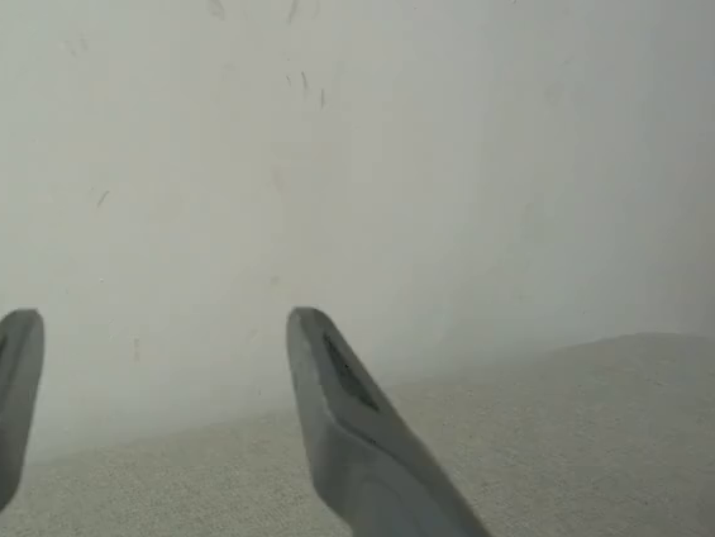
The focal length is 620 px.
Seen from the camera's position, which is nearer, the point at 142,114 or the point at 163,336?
the point at 142,114

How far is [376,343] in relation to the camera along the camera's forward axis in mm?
627

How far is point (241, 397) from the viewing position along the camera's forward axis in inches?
21.86

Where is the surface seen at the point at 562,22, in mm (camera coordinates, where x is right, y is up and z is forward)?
(180, 222, 614)

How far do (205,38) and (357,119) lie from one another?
0.149 metres

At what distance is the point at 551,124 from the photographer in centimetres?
65.4

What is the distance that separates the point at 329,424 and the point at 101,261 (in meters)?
0.395

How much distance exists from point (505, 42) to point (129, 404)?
446 millimetres

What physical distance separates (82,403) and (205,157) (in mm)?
217

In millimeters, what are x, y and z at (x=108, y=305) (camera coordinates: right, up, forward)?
(-186, -30, 449)

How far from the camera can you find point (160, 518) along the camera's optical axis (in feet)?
1.018

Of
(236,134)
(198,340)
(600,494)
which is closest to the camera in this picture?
(600,494)

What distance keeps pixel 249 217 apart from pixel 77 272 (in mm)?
142

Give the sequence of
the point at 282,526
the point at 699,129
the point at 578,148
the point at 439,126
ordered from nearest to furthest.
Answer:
1. the point at 282,526
2. the point at 439,126
3. the point at 578,148
4. the point at 699,129

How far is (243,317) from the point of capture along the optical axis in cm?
52.6

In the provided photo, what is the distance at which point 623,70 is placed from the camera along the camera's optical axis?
684mm

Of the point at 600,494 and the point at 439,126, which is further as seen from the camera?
the point at 439,126

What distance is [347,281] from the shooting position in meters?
0.578

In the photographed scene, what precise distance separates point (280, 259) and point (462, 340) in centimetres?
25.0

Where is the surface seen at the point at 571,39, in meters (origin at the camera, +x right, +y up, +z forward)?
(0.191, 0.210, 0.628)

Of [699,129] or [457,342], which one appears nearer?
[457,342]

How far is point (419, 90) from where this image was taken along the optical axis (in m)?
0.547

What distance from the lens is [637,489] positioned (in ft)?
1.335
